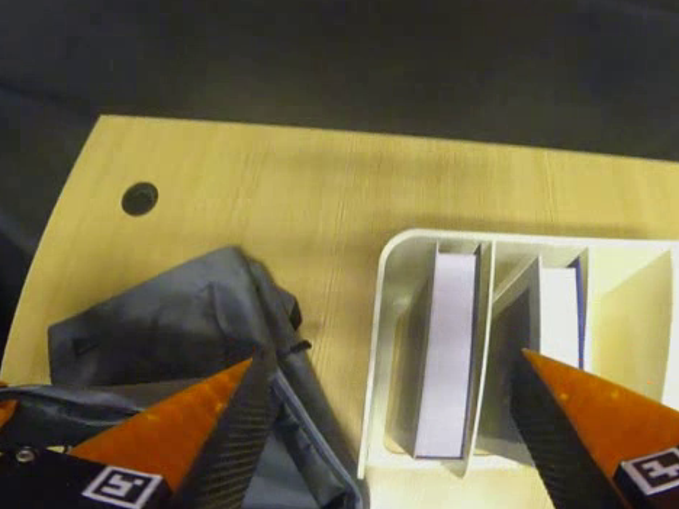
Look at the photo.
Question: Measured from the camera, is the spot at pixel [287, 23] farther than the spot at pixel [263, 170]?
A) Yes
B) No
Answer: B

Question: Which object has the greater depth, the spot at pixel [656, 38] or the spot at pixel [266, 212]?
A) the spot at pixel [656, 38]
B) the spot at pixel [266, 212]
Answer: B

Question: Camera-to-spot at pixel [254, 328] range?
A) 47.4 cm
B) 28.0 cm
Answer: A

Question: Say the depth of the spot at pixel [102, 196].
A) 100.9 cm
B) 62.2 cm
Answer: B

